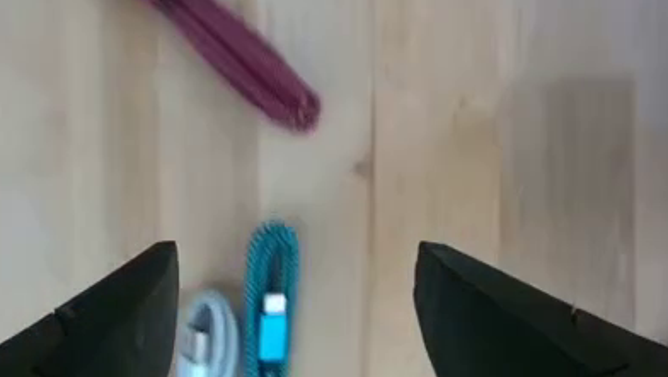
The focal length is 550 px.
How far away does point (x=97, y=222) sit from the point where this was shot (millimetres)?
231
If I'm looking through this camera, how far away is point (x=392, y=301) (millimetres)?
217
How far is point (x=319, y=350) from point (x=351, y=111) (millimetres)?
94
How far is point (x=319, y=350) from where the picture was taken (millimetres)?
221
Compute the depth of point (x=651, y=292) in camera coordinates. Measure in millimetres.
205
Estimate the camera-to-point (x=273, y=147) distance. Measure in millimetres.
220
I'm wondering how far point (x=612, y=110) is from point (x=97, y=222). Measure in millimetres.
204
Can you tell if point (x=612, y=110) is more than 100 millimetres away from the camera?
yes
